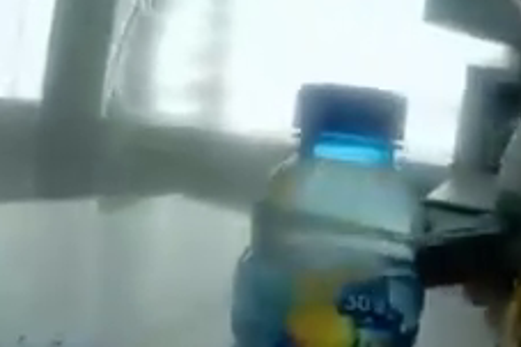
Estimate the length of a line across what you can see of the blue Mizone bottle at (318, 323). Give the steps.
Physical size ≈ 6.2 cm
Endpoints: (233, 315), (414, 333)
Size in pixels = √((414 - 233)² + (333 - 315)²) = 182 px
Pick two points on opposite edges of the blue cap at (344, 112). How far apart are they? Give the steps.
Physical size ≈ 3.7 cm
Endpoints: (296, 111), (404, 114)
Size in pixels = √((404 - 296)² + (114 - 111)²) = 108 px
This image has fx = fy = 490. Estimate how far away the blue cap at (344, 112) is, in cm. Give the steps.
Depth = focal length · physical size / size in pixels = 490 · 3.7 / 108 = 16.8 cm
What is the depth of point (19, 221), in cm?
77.8
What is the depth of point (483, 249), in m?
0.287
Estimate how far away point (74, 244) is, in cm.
69.4
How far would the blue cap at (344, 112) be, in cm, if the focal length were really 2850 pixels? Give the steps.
Depth = focal length · physical size / size in pixels = 2850 · 3.7 / 108 = 97.6 cm
